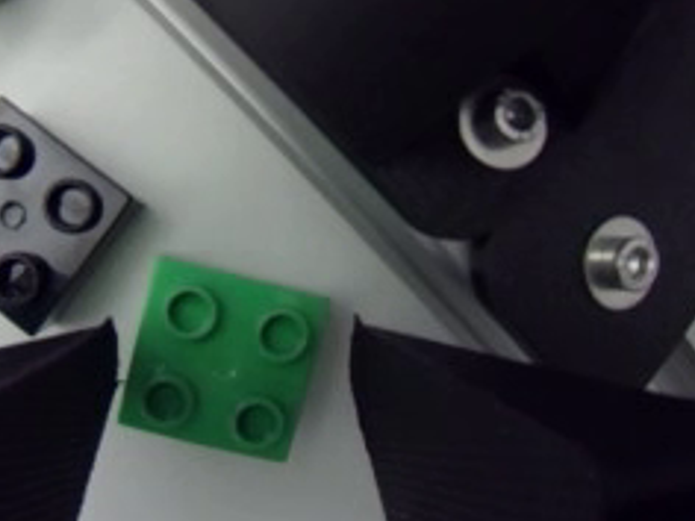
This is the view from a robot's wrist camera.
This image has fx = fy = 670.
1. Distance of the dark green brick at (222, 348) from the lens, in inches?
4.5
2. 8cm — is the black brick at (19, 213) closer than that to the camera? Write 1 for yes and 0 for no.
0
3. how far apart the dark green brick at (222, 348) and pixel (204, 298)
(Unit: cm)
1.0
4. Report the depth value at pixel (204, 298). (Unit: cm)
11.2
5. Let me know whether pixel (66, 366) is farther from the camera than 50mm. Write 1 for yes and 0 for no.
1
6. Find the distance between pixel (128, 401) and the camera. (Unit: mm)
112
